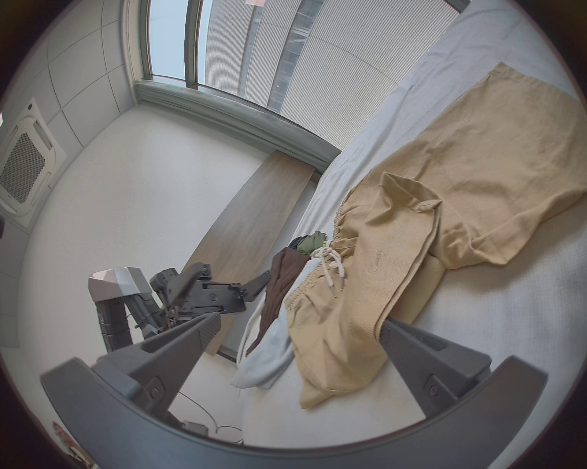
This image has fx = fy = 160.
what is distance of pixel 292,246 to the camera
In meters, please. 0.522 meters
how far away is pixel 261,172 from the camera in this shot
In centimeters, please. 115.9 centimeters
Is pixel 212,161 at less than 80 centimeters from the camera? no
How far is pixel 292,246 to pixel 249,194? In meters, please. 0.698 meters
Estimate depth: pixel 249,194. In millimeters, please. 1062 millimeters
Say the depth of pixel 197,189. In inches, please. 40.5 inches
